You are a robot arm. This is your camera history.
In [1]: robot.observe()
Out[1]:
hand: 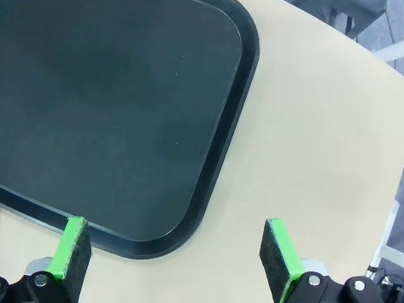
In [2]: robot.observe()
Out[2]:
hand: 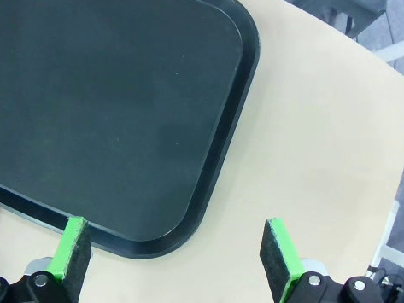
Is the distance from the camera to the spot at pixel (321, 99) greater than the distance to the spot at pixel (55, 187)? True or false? true
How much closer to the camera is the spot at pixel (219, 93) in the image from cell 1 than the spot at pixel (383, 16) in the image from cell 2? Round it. 0.96 metres
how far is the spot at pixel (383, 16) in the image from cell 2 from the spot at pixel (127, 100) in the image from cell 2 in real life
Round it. 1.51 metres
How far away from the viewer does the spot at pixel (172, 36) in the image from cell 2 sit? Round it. 0.28 metres
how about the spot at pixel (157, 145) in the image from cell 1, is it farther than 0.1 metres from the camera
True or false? true
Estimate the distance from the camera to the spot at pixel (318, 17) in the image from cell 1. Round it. 1.00 metres
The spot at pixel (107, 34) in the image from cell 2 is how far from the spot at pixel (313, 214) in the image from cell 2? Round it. 0.28 metres
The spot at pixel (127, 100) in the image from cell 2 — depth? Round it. 0.27 metres
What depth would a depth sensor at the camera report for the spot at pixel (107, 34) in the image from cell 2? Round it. 0.27 metres
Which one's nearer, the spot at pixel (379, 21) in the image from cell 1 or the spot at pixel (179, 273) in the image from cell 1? the spot at pixel (179, 273) in the image from cell 1
